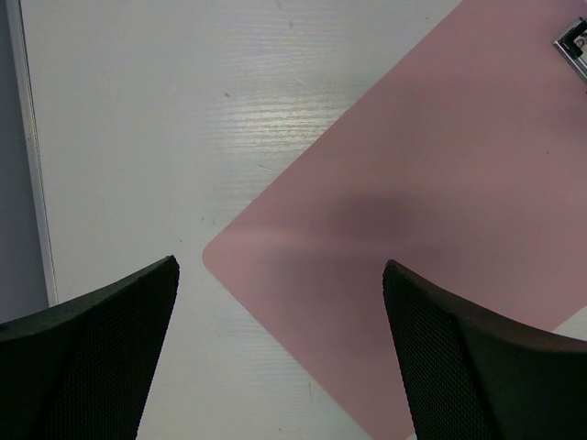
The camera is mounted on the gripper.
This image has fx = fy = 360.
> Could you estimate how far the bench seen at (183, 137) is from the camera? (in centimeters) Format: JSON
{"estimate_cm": 26.3}
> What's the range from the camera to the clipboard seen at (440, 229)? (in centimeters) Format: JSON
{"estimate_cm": 25.3}
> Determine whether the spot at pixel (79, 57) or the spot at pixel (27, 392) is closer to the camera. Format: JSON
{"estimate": "spot at pixel (27, 392)"}
